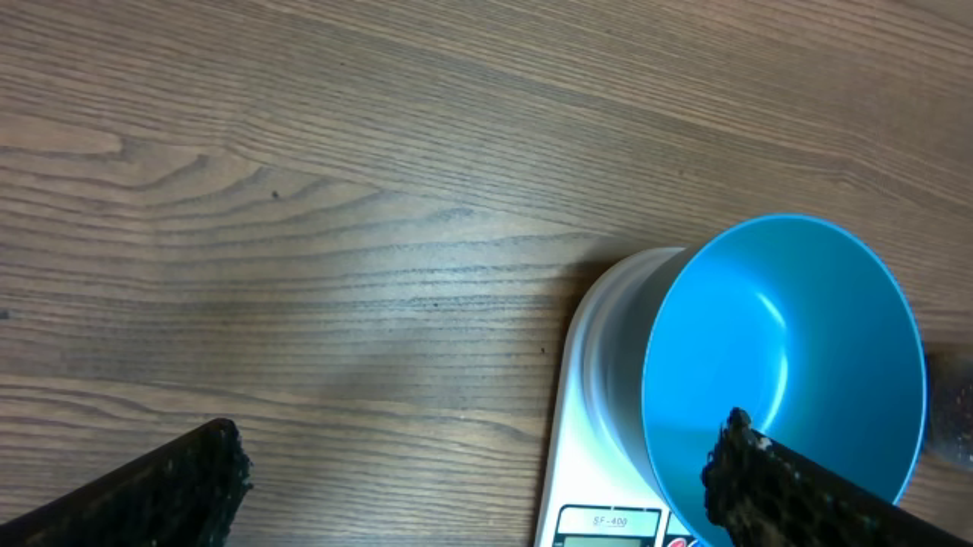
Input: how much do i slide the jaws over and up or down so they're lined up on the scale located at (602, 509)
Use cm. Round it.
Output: right 7 / down 18
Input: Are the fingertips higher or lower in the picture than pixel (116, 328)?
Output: lower
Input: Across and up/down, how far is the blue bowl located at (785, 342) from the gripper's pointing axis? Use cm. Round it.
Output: right 18 / down 10
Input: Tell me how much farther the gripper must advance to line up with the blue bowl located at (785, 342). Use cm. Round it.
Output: 18
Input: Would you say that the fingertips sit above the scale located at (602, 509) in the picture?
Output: yes
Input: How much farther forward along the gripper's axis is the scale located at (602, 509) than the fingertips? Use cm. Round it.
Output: 13
